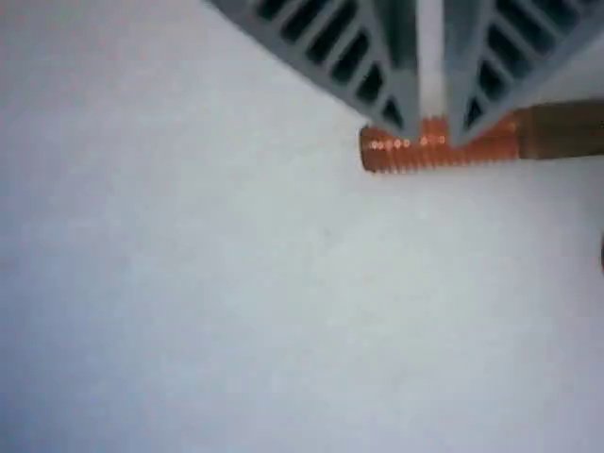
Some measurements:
* **pixel (462, 205) range from camera:** 20 centimetres.
* **distance camera to pixel (544, 317):** 18 centimetres.
* **closest between pixel (93, 330) and pixel (88, 143):** Pixel (93, 330).
* **pixel (397, 232) camera depth:** 20 centimetres.
* **straight-line distance pixel (88, 235) to pixel (88, 143):** 5 centimetres.
* **pixel (223, 280) camera distance:** 19 centimetres.
